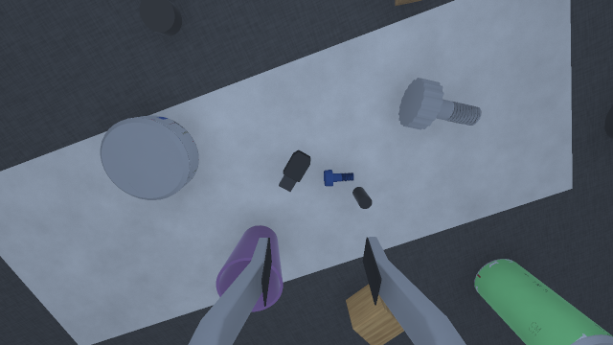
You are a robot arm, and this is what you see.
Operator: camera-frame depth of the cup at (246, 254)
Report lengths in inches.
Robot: Estimated at 9.5 inches.
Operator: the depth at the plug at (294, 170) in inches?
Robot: Approximately 10.9 inches.
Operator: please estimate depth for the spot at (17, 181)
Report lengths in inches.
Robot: It's 11.0 inches away.
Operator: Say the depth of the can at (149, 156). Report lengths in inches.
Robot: 9.6 inches, roughly.
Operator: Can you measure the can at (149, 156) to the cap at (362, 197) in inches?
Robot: I'd say 8.7 inches.
